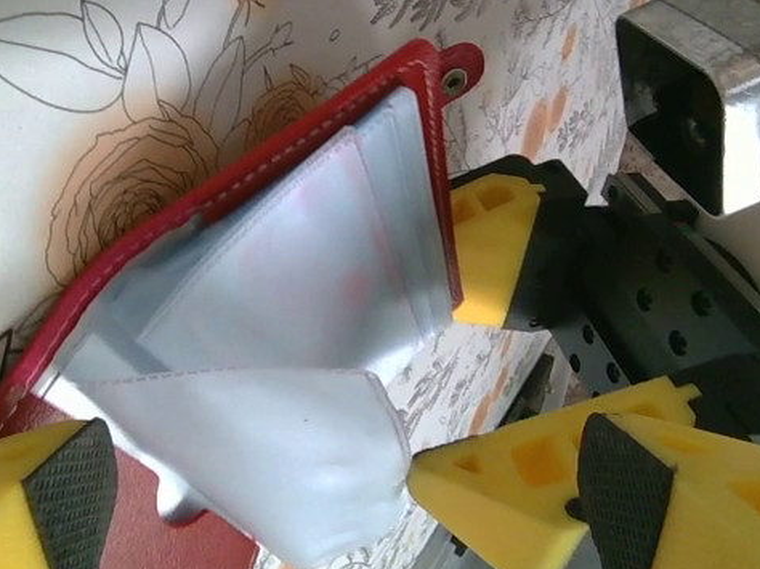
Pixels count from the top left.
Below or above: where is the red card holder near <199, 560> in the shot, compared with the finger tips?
below

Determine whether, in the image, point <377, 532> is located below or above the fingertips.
below

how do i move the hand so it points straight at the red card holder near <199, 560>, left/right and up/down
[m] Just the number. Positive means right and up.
-0.04, -0.07

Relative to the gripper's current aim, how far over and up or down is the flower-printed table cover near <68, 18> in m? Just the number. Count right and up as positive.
-0.04, 0.06

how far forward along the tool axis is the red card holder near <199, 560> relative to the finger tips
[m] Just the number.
0.03

